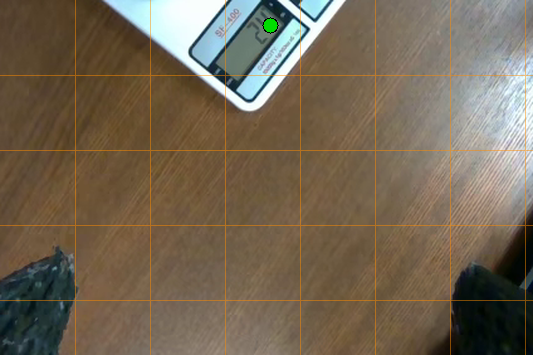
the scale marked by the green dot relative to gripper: Right: 0.0cm, then up: 1.8cm, then forward: 21.8cm
